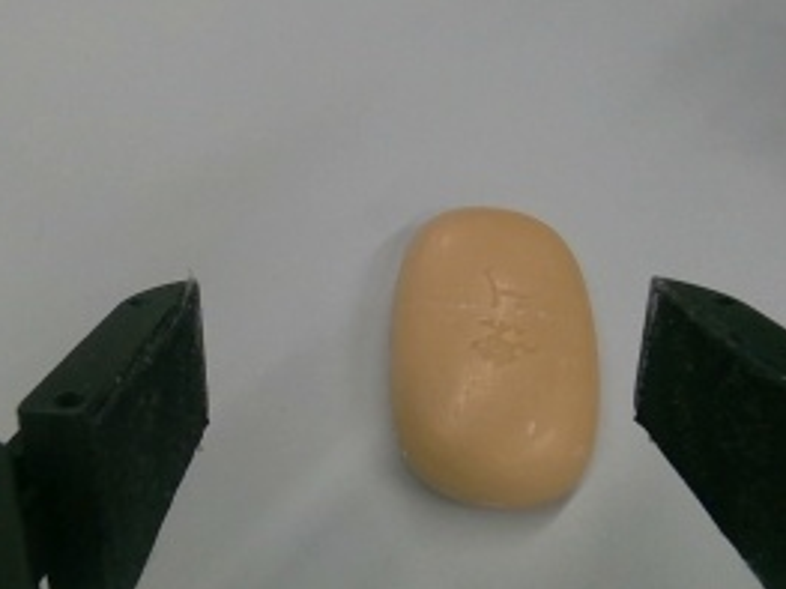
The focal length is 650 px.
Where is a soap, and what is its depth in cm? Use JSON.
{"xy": [491, 351], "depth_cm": 16.9}
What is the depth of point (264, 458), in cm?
17.6
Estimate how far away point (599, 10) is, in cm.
29.2
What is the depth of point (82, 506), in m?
0.067
